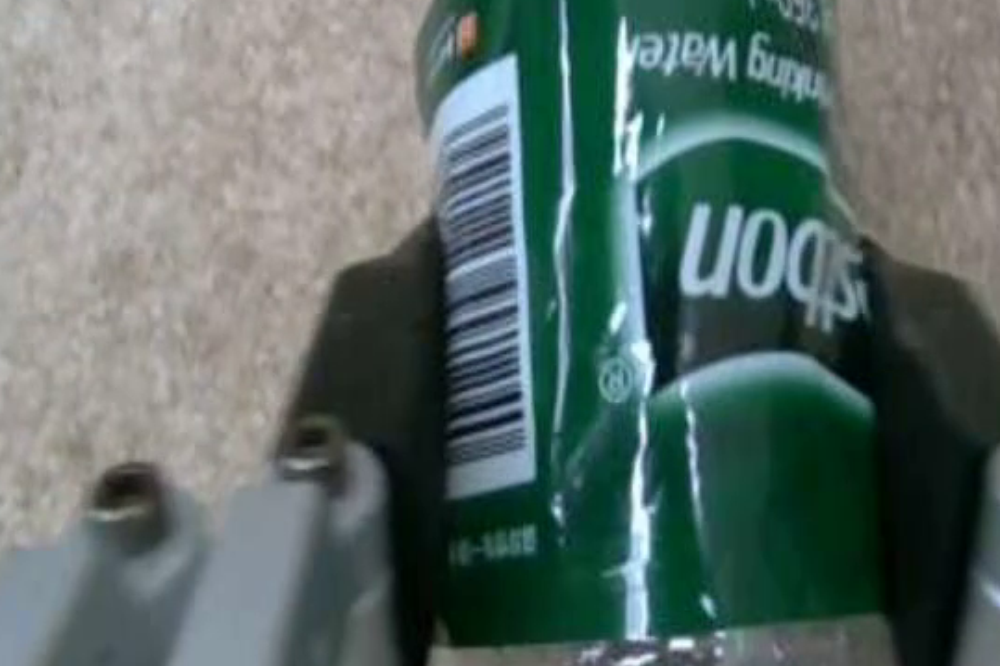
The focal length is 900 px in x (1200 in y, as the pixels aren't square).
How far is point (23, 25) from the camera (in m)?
0.182
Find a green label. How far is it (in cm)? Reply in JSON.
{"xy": [659, 355], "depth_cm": 9.3}
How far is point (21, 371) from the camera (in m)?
0.163
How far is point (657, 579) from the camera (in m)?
0.089
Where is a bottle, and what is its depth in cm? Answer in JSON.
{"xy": [646, 25], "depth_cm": 9.8}
